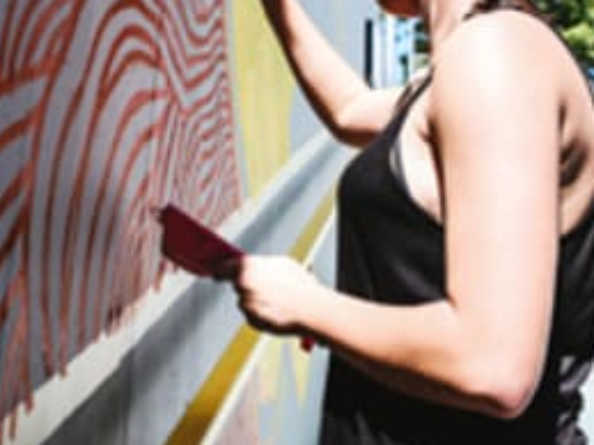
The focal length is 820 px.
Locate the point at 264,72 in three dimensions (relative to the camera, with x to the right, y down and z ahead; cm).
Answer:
(-9, -45, 241)

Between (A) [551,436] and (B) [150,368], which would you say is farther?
(B) [150,368]

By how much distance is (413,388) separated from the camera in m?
0.87

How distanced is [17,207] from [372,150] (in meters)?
0.44

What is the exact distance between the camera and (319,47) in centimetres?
159

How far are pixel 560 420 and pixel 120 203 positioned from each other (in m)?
0.62

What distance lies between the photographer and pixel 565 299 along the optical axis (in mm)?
998

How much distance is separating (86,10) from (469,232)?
0.50 m

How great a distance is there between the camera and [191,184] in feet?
5.10

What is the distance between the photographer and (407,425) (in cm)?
100

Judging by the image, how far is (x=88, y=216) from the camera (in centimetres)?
100

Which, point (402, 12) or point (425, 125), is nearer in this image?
point (425, 125)

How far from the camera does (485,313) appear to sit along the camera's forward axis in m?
0.81

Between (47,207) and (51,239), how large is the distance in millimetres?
39

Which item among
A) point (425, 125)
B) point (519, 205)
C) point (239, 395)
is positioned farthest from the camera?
point (239, 395)

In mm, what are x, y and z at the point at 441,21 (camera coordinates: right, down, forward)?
(209, -290, 1165)

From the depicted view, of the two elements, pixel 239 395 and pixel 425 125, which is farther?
pixel 239 395

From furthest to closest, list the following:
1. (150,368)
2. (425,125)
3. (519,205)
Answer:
1. (150,368)
2. (425,125)
3. (519,205)

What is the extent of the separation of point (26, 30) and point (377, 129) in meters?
0.83

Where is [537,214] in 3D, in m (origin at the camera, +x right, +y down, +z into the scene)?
(0.23, -0.01, 0.81)

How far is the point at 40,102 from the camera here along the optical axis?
839 millimetres

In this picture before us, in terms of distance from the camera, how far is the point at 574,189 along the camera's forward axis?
973 mm

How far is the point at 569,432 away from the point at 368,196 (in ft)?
1.24
